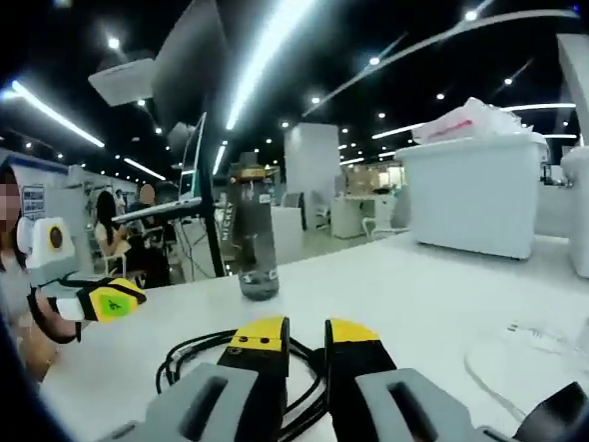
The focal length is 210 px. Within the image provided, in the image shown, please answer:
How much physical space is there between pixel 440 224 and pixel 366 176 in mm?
3854

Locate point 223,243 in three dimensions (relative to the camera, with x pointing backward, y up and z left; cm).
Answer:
(-28.8, -3.2, 10.2)

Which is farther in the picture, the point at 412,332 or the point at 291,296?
the point at 291,296

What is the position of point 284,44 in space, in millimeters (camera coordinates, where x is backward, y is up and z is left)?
(-2139, 2404, 210)

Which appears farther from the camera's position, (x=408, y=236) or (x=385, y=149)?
(x=385, y=149)

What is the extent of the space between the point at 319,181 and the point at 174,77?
4.359m

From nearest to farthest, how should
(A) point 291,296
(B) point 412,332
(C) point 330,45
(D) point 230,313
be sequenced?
(B) point 412,332 → (D) point 230,313 → (A) point 291,296 → (C) point 330,45

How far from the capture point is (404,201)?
1621 mm

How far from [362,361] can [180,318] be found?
32.3cm

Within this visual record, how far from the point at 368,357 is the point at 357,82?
416.3cm

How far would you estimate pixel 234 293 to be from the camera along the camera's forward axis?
377 millimetres

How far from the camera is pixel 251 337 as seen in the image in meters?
0.082

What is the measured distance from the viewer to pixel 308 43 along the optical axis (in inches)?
83.56

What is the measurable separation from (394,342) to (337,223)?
356.2 centimetres

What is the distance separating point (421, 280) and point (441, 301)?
8.3cm

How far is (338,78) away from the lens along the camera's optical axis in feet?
9.840

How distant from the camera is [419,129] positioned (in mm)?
529

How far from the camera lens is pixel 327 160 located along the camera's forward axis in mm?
4831

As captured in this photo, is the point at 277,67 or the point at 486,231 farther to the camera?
the point at 277,67

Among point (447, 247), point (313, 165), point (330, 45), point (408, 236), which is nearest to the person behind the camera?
point (447, 247)

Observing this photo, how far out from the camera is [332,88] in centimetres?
333.5

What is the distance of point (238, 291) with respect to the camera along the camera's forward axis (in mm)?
384

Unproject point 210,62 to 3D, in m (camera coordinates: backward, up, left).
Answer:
(-0.444, 0.449, 0.256)
